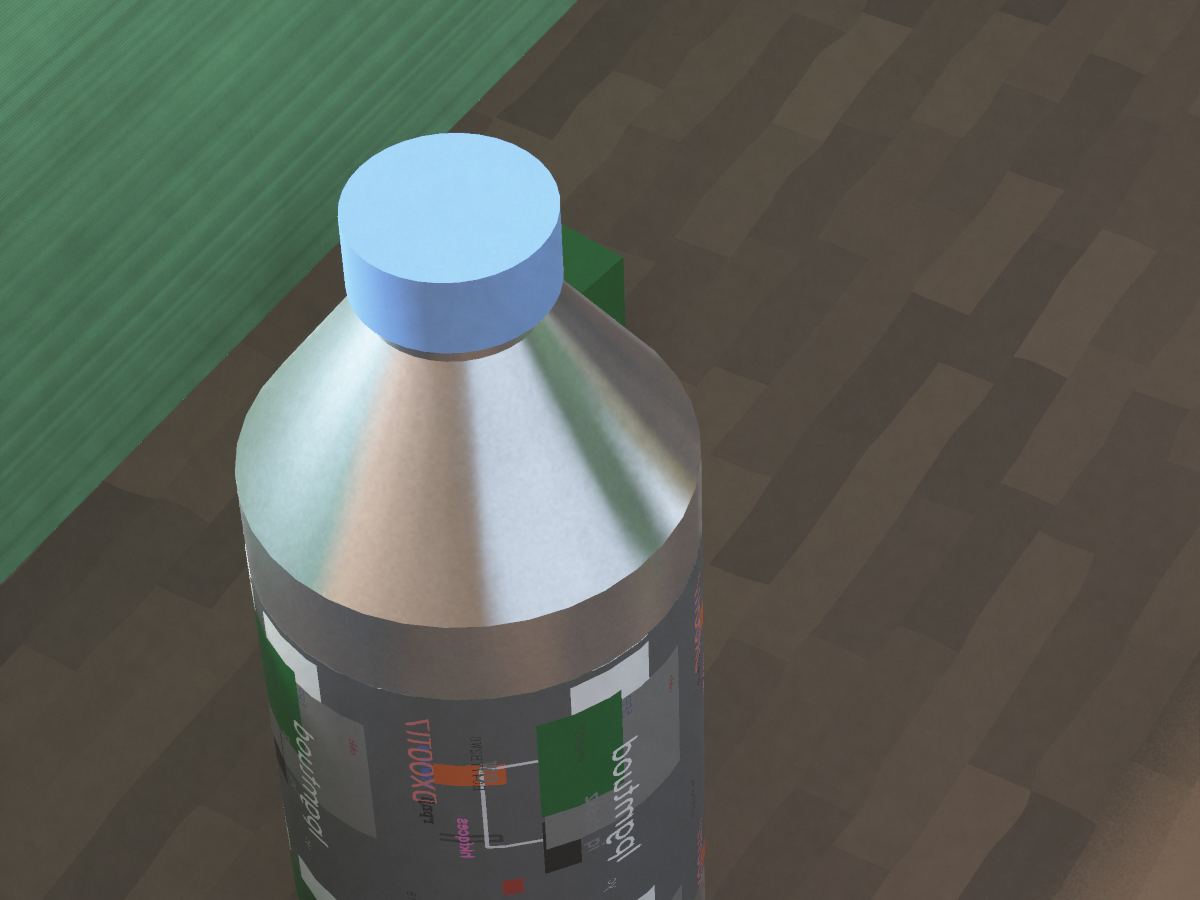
From the lens, the bottle seen at <477, 560> is about 19 in away.
In this image, the depth of the point at <457, 111> is roughly 28 in.
In camera coordinates, the point at <193, 102> has a depth of 25 in.
